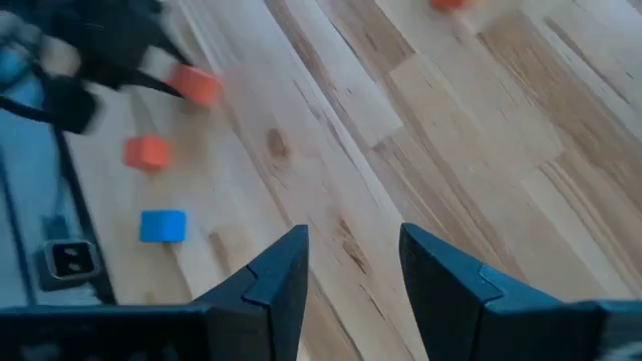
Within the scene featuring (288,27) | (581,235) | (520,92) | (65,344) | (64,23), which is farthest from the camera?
(288,27)

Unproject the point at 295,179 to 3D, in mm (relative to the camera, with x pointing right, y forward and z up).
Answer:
(-29, 306, 2)

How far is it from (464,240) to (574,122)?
0.12 meters

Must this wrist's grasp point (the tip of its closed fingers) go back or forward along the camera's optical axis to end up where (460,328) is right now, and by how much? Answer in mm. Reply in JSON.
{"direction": "back", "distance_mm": 42}

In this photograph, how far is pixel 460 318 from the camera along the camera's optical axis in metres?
0.07

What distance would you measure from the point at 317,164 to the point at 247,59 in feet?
0.48

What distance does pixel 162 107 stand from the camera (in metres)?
0.38

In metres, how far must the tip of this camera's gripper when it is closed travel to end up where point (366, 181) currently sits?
0.18

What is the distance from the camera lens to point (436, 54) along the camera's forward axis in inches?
11.04

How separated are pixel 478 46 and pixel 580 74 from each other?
76 mm

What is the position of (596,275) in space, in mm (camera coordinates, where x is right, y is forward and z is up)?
(184, 220, -64)

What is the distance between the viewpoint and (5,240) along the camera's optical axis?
0.39 meters

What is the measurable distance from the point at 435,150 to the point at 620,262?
0.469ft

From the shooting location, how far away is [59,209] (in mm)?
399

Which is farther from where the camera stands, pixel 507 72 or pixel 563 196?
pixel 507 72

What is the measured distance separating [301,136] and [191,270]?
0.576 feet

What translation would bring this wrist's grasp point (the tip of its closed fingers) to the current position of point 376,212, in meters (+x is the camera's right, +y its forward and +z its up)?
(0.032, 0.167, -0.007)

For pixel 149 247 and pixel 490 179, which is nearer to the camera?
pixel 490 179

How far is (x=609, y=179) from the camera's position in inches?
8.88

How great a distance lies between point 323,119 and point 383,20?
0.11 metres

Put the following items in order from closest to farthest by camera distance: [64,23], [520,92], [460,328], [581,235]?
[460,328] < [64,23] < [581,235] < [520,92]

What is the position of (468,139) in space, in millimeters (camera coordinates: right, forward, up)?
(114, 261, 34)

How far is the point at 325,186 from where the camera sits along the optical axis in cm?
29.5

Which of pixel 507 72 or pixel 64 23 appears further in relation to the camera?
pixel 507 72

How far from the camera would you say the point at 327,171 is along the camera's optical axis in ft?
0.97

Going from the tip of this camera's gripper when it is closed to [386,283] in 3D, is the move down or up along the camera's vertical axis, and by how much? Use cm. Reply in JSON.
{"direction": "down", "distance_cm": 6.4}

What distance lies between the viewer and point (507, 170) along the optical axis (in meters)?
0.25
